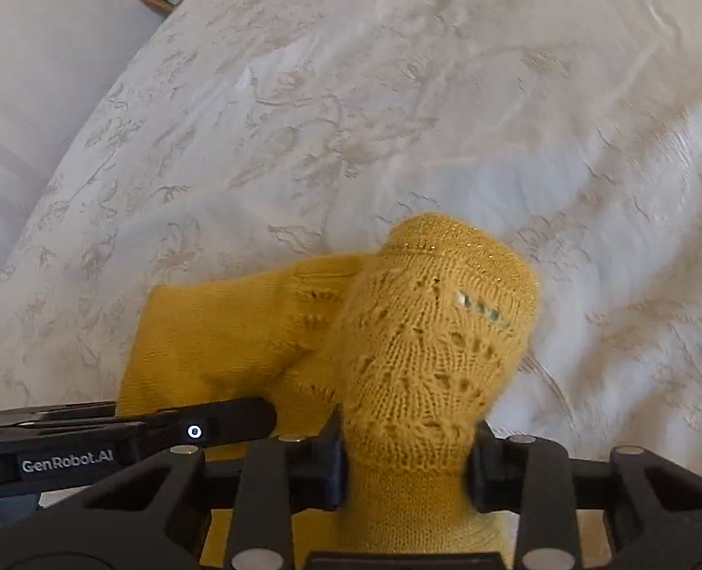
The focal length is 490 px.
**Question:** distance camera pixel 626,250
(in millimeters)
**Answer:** 159 millimeters

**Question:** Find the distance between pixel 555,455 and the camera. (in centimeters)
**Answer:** 8.4 centimeters

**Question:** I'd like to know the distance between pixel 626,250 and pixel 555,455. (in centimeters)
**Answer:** 10.7 centimeters

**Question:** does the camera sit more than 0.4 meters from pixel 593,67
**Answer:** No

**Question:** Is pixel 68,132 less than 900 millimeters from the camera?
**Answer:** No

